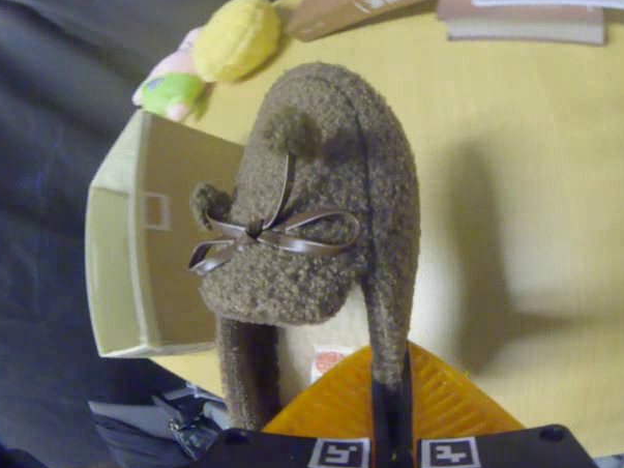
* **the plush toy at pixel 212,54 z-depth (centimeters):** 45.9
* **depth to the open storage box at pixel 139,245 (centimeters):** 27.5
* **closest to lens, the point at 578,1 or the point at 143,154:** point at 578,1
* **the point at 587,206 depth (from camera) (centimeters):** 19.9
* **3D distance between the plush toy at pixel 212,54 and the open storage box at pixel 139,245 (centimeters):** 38.0
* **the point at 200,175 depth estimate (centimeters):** 36.8
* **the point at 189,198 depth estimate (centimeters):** 34.3
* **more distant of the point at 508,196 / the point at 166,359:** point at 166,359
